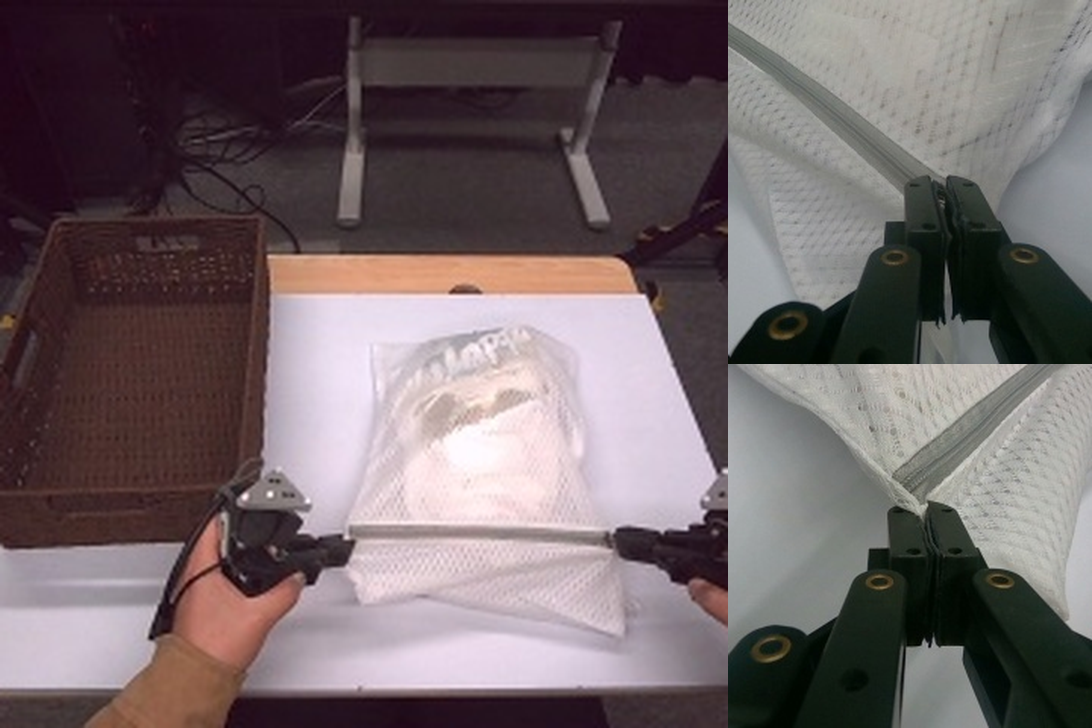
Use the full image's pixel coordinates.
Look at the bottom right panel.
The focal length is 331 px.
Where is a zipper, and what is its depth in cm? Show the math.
Location: (971, 433)
Edge pixels: (968, 409), (991, 433)
Size in the image = sqrt((991 - 968)^2 + (433 - 409)^2) = 33 px
Physical size: about 1.8 cm
Depth = focal length * physical size / size in the image = 331 * 1.8 / 33 = 18.1 cm
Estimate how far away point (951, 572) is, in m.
0.09
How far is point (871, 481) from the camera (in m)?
0.18
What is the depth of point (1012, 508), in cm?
15.5
